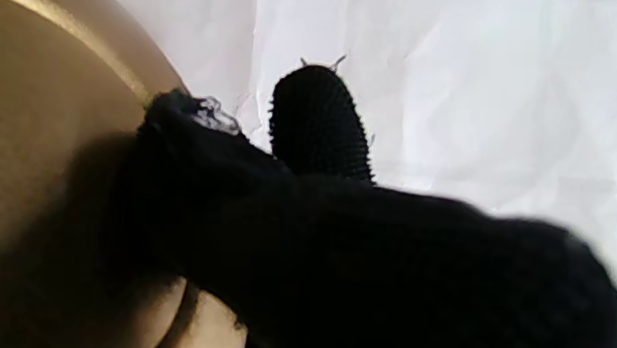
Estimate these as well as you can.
[request] What's the camera depth reading for pixel column 421, row 129? Answer in a sentence.
[reply] I'd say 31.1cm.
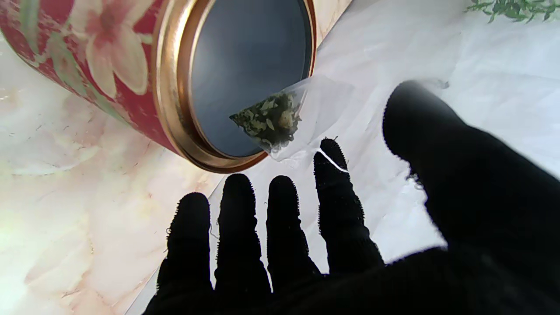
[request] What's the camera depth reading for pixel column 47, row 246? Answer in a sentence.
[reply] I'd say 21.3cm.
